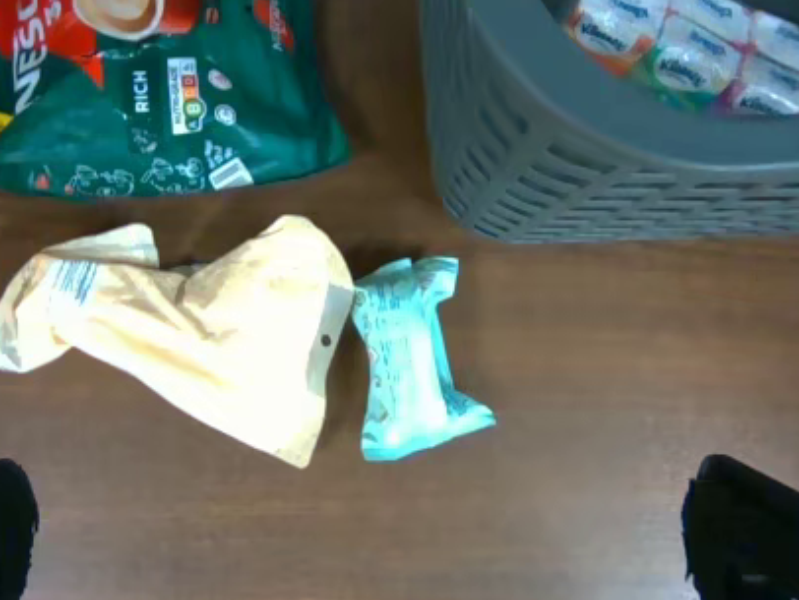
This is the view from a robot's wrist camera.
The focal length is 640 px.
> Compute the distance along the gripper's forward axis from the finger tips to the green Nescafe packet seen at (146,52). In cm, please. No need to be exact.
31
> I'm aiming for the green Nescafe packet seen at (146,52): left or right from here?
left
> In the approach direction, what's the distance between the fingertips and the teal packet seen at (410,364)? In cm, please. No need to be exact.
24
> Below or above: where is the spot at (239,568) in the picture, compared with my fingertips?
below
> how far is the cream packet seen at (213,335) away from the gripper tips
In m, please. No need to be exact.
0.30
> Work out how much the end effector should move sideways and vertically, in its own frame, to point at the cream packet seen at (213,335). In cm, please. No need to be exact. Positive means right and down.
(-10, 13)
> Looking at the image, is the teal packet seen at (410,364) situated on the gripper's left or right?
right
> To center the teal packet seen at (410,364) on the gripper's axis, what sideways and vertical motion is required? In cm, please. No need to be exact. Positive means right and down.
(2, 14)
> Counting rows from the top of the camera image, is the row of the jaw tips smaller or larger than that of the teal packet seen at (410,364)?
larger
